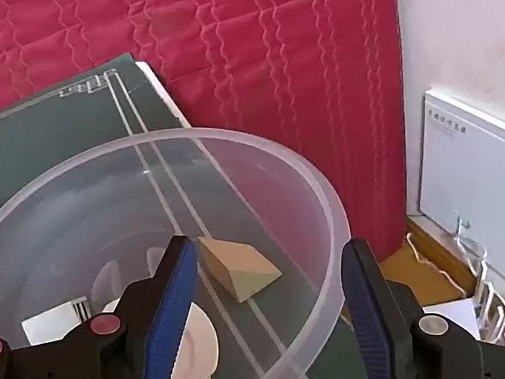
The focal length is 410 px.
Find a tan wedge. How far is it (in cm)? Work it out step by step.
Position in the image: (242, 264)
Opposite edges: (216, 239), (261, 290)
Apparent size = √((261 − 216)² + (290 − 239)²) = 68 px
True size ≈ 3.4 cm
Depth = focal length × true size / apparent size = 410 × 3.4 / 68 = 20.5 cm
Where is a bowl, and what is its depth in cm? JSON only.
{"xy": [55, 196], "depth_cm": 25.4}
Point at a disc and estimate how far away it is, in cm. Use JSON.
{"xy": [199, 353], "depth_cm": 14.6}
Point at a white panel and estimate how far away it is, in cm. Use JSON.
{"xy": [502, 188], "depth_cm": 66.6}
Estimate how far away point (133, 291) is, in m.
0.090
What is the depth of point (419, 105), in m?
0.829
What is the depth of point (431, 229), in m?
0.931
